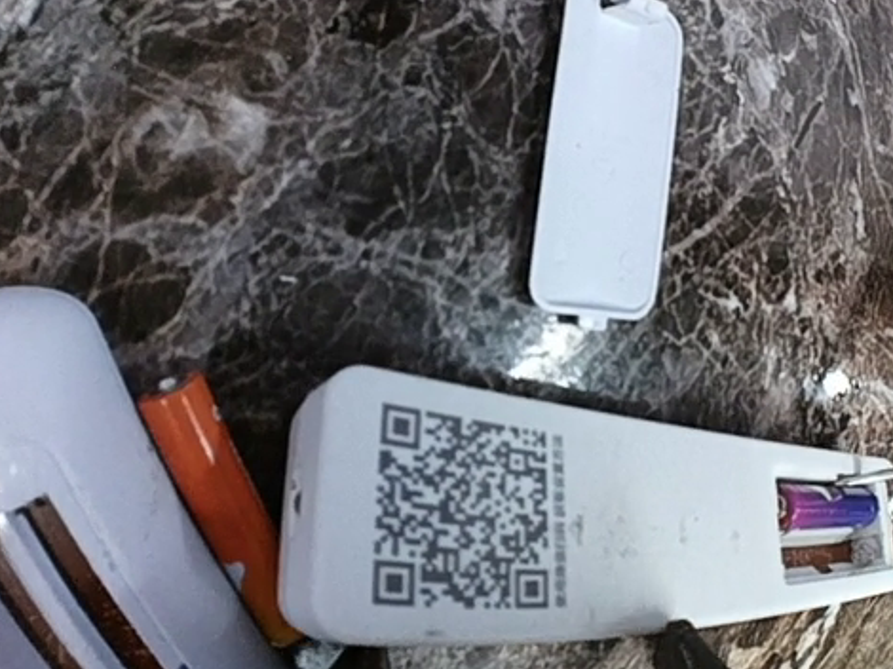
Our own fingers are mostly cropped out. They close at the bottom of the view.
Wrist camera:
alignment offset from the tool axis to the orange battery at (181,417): Left: 0.05 m / up: 0.04 m
